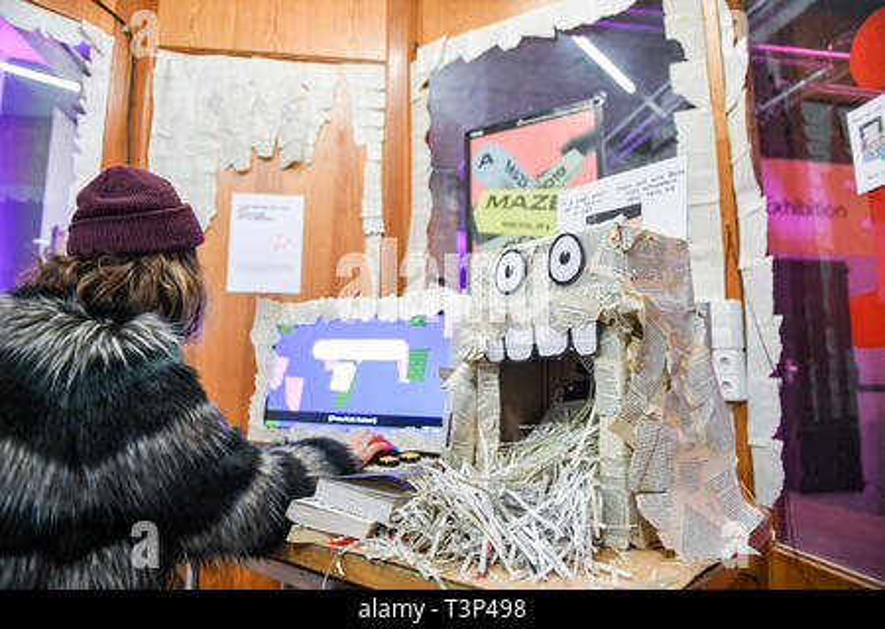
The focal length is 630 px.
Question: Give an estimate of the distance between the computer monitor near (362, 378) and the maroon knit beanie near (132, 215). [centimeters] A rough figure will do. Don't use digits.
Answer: Eighty-nine centimetres

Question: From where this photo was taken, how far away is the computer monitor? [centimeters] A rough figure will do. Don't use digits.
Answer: One hundred ninety centimetres

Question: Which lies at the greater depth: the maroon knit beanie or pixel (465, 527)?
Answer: The maroon knit beanie

